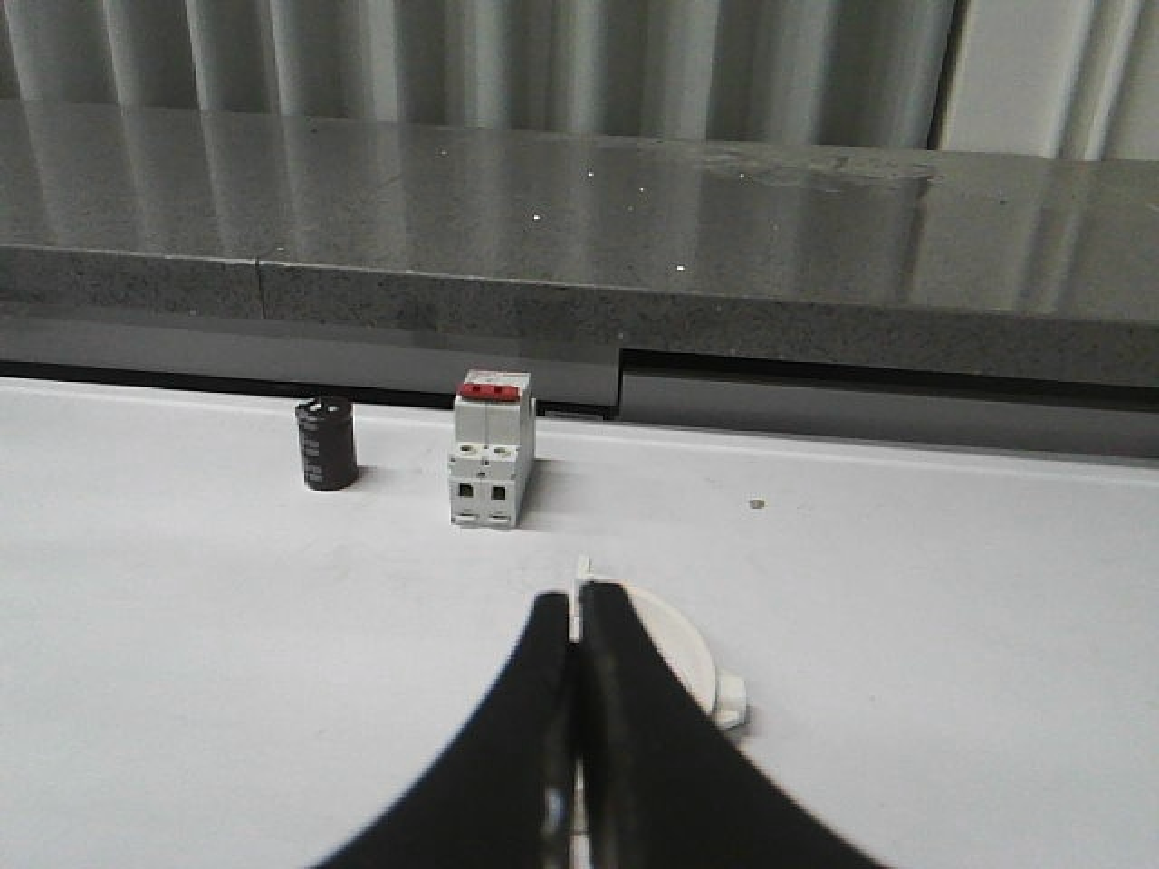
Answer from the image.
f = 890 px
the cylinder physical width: 0.027 meters
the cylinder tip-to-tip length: 0.053 meters
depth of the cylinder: 0.492 meters
